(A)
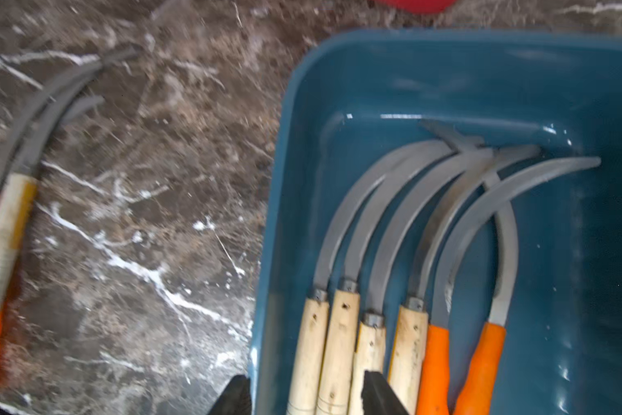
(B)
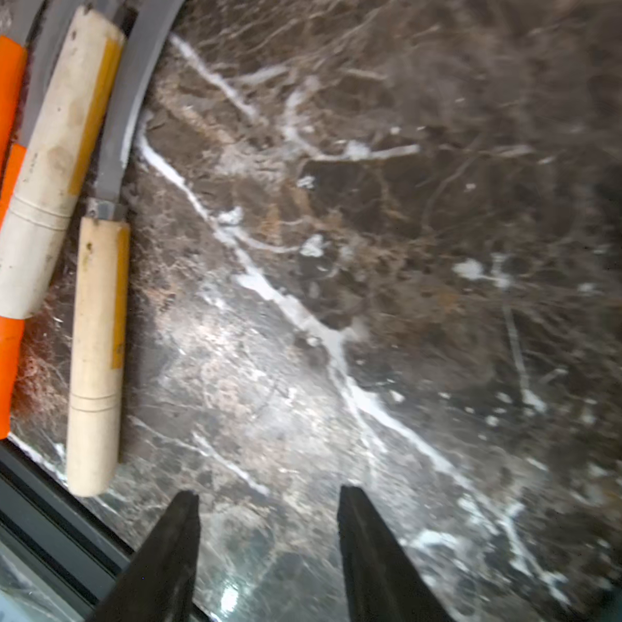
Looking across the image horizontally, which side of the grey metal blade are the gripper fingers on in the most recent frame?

right

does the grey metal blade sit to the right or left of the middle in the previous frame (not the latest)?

right

